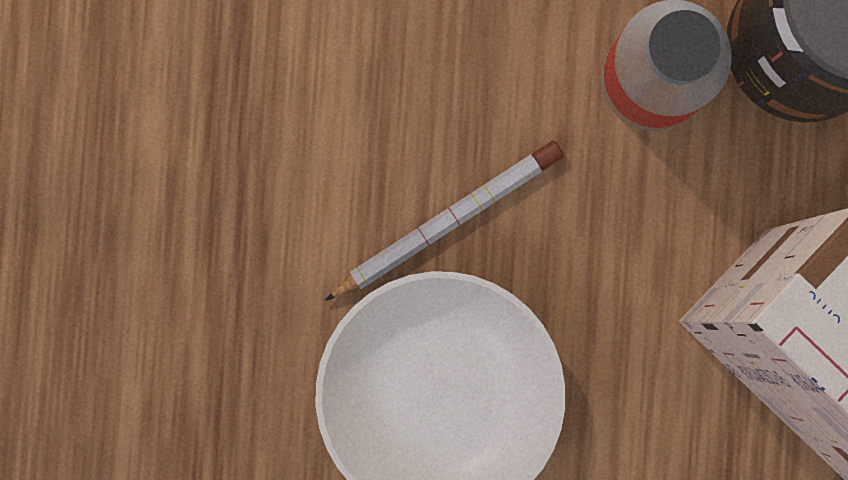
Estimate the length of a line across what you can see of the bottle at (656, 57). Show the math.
True size ≈ 4.8 cm
Opposite edges: (625, 26), (704, 104)
Size in pixels = √((704 − 625)² + (104 − 26)²) = 111 px
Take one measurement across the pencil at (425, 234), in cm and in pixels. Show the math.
True size ≈ 13.1 cm
Opposite edges: (325, 299), (559, 147)
Size in pixels = √((559 − 325)² + (299 − 147)²) = 279 px
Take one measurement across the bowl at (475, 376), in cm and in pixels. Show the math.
True size ≈ 11.3 cm
Opposite edges: (317, 376), (563, 376)
Size in pixels = 563 − 317 = 246 px
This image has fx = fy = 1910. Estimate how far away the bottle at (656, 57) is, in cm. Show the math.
Distance = focal length × true size ÷ size in pixels = 1910 × 4.8 ÷ 111 = 82.6 cm
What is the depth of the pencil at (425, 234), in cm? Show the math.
Distance = focal length × true size ÷ size in pixels = 1910 × 13.1 ÷ 279 = 89.7 cm
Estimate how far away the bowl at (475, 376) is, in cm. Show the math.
Distance = focal length × true size ÷ size in pixels = 1910 × 11.3 ÷ 246 = 87.7 cm
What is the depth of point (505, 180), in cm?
89.4
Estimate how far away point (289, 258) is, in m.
0.902
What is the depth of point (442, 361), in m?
0.896
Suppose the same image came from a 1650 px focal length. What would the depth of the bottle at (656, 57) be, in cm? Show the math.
Distance = focal length × true size ÷ size in pixels = 1650 × 4.8 ÷ 111 = 71.4 cm
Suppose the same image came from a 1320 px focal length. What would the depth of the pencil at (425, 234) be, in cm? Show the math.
Distance = focal length × true size ÷ size in pixels = 1320 × 13.1 ÷ 279 = 62.0 cm
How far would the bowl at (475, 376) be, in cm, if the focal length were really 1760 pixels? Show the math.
Distance = focal length × true size ÷ size in pixels = 1760 × 11.3 ÷ 246 = 80.8 cm
